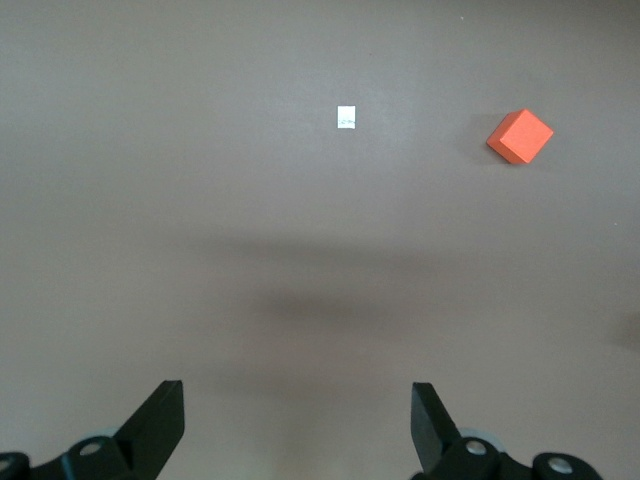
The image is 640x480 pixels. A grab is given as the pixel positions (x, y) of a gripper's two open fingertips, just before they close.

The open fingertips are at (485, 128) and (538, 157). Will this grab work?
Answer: Yes

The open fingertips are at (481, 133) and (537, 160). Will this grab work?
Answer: Yes

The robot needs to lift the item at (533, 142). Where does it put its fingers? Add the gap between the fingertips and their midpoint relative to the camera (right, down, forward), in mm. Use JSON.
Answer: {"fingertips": [[501, 109], [520, 168]], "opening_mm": 83, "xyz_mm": [251, -140, 514]}

